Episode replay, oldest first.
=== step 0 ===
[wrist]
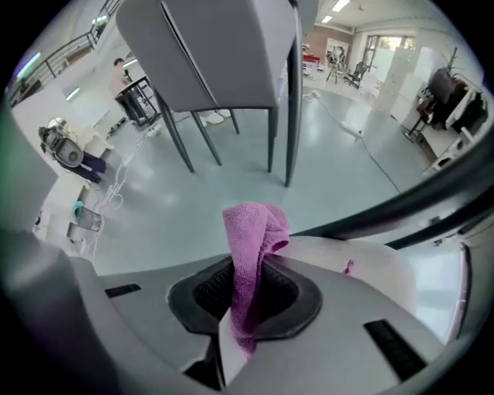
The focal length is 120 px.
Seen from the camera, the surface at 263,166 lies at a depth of seven hundred seventeen millimetres.
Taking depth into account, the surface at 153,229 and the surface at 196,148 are seven hundred millimetres apart.
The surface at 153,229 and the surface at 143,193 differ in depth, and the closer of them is the surface at 153,229.
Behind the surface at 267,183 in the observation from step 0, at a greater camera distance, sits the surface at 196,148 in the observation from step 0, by two hundred thirty-two millimetres.
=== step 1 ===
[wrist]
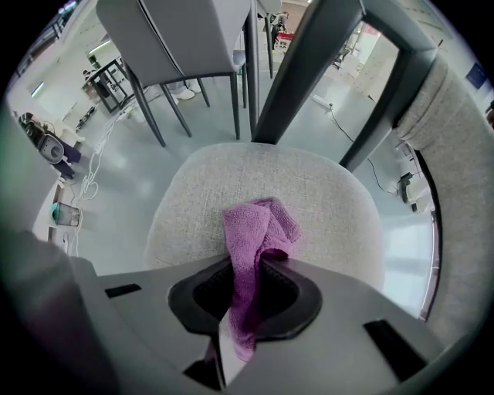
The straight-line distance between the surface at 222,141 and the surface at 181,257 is seven hundred nineteen millimetres.
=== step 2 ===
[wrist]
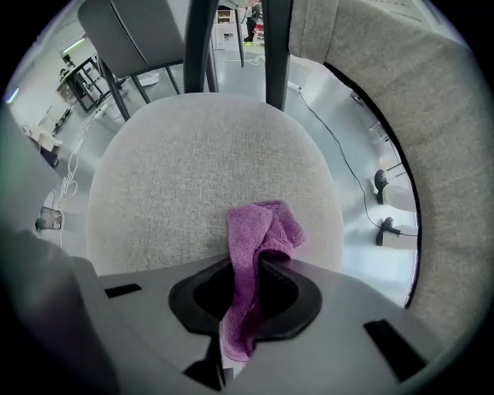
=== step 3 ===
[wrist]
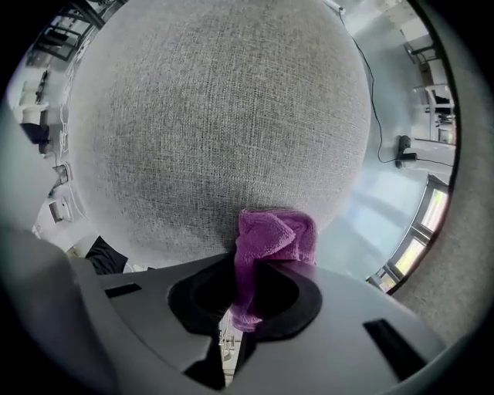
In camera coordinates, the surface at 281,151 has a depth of one hundred six millimetres.
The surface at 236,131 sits ninety-eight millimetres from the camera.
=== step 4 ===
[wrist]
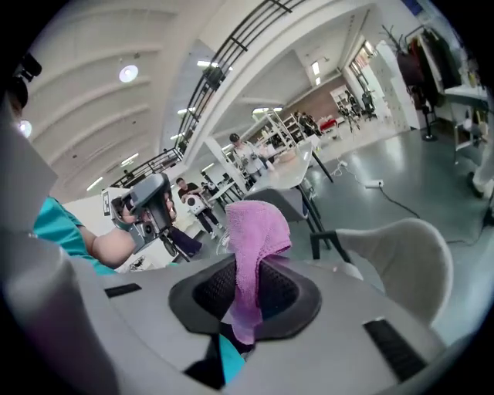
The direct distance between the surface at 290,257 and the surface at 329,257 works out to three hundred ninety-four millimetres.
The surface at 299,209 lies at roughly seven hundred ninety-nine millimetres from the camera.
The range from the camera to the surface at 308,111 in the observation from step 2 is eight hundred eight millimetres.
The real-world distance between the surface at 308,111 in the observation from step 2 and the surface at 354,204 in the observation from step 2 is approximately eight hundred forty-six millimetres.
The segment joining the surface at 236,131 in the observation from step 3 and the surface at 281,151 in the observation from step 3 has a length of forty-six millimetres.
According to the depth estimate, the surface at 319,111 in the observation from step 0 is nine hundred seventy-four millimetres from the camera.
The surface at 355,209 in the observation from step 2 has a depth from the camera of six hundred seventy-nine millimetres.
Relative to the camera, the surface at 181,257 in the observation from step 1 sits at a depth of one hundred eighteen millimetres.
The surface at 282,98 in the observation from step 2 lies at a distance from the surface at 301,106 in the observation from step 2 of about nine hundred seventy millimetres.
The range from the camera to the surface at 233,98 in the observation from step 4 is two thousand two hundred sixty-one millimetres.
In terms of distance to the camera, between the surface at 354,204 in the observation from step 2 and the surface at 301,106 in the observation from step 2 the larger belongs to the surface at 301,106 in the observation from step 2.
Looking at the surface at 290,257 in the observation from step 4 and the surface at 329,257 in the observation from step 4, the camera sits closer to the surface at 329,257 in the observation from step 4.
